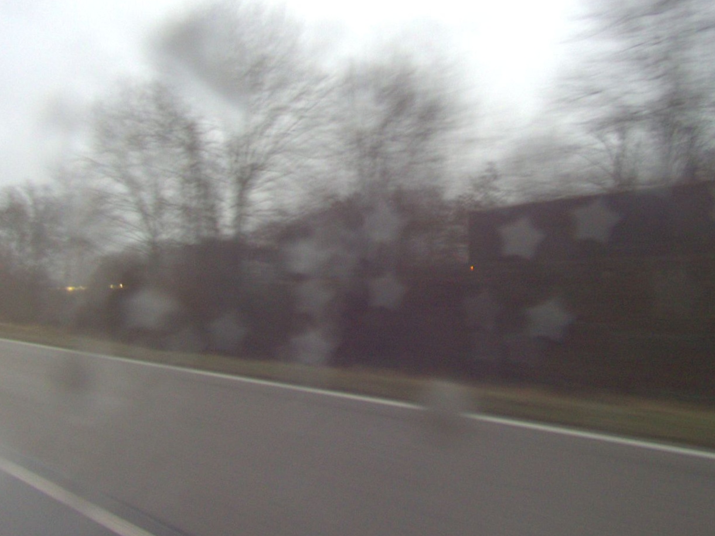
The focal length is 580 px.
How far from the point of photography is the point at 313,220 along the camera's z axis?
749 inches

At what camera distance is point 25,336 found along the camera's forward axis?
52.1 feet

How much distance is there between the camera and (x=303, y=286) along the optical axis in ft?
44.3

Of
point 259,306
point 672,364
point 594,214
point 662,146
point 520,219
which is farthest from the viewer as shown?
point 259,306

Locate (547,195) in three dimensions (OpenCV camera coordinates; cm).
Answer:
(408, -151, 1270)

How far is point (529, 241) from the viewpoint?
11.0 m

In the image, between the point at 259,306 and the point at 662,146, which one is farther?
the point at 259,306

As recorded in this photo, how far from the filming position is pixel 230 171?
3083 centimetres

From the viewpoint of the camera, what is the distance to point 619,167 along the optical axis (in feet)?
42.1

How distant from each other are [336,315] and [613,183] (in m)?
6.65

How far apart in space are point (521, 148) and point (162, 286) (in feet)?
40.5

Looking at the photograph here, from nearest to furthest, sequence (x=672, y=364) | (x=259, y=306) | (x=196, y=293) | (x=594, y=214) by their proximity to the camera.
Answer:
(x=672, y=364) → (x=594, y=214) → (x=259, y=306) → (x=196, y=293)

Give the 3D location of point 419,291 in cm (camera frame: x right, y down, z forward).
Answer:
(122, 45, 1149)

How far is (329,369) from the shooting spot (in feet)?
45.3

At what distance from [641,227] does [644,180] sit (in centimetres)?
285

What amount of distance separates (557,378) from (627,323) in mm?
1493

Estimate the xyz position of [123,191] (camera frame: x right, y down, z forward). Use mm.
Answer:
(-12352, -3910, 30664)

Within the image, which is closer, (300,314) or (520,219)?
(520,219)

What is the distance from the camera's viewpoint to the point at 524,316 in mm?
10839

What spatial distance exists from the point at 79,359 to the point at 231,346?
5253 millimetres

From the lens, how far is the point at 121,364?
35.9ft

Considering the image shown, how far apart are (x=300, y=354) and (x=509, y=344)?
16.2ft
